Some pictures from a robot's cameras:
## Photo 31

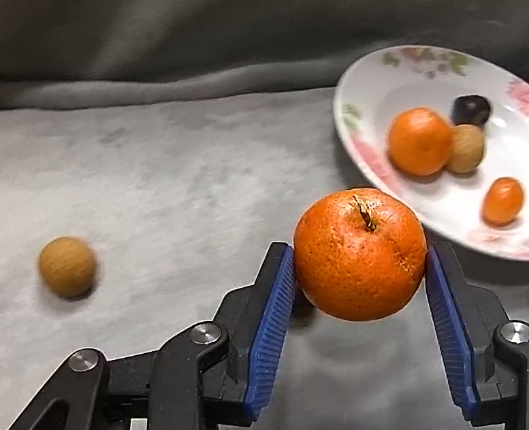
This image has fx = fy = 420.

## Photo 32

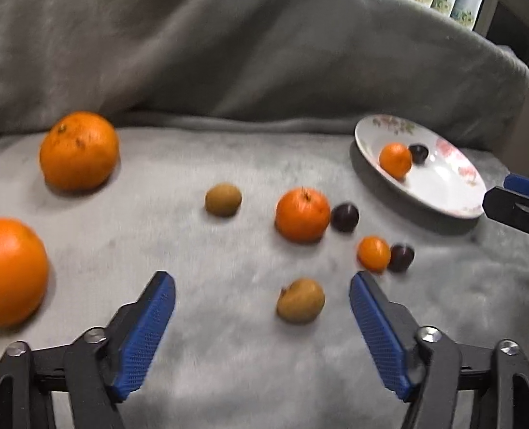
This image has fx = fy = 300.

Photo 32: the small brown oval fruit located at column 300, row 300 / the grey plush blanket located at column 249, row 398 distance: 6.5 cm
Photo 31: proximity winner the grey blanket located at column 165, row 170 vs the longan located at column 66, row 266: the longan
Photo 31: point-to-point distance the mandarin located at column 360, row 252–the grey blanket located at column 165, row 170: 13.6 cm
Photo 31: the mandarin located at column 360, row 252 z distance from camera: 10.9 cm
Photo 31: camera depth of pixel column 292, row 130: 24.2 cm
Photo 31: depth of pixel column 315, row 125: 24.7 cm
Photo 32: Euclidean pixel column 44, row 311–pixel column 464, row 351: 21.4 cm
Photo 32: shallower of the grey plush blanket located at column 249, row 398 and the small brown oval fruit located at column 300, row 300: the grey plush blanket
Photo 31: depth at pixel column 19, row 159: 20.8 cm
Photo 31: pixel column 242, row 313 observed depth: 9.5 cm
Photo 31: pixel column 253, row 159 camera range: 22.7 cm
